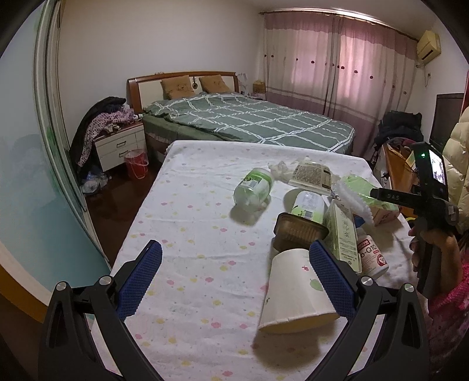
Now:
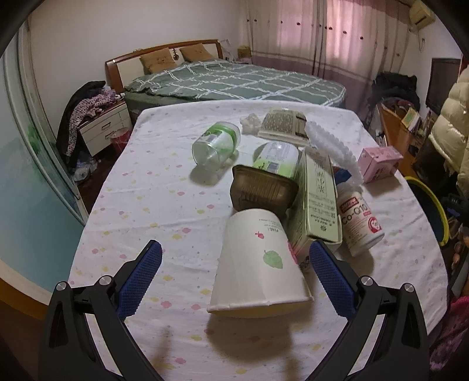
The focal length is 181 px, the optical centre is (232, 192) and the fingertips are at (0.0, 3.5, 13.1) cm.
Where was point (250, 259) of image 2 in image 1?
[301, 285]
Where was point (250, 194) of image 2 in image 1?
[294, 237]
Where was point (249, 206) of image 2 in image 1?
[293, 246]
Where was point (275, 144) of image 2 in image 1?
[307, 195]
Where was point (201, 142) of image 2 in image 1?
[244, 186]
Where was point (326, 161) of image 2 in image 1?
[349, 211]
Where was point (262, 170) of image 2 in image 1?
[302, 217]
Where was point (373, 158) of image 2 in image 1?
[381, 206]
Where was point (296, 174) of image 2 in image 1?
[324, 221]
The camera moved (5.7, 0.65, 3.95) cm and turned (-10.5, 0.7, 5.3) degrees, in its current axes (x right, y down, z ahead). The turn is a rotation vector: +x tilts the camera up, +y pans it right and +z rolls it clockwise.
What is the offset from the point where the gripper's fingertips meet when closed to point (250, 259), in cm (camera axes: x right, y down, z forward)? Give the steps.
In image 1: (301, 285)
Lens distortion: too large to triangulate
Depth by eye ~ 12.2 cm
Right of the camera ~ 1.3 cm
Down from the camera ~ 4.7 cm
From the fingertips = (right, down, depth) - fingertips = (1.3, 4.7, 12.2) - (0.0, 3.5, 13.1) = (1.3, 1.2, -0.9) cm
If I closed now, would that point be between the fingertips? yes
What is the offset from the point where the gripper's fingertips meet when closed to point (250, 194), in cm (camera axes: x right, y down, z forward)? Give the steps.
In image 1: (294, 237)
Lens distortion: too large to triangulate
Depth by eye ~ 16.7 cm
Right of the camera = (x - centre x) * depth / focal length = (250 - 232) * 16.7 / 181 = 1.7 cm
Down from the camera = (y - centre y) * depth / focal length = (194 - 192) * 16.7 / 181 = 0.2 cm
From the fingertips = (right, down, depth) - fingertips = (1.7, 0.2, 16.7) - (0.0, 3.5, 13.1) = (1.7, -3.3, 3.6) cm
If I closed now, would that point be between the fingertips? no
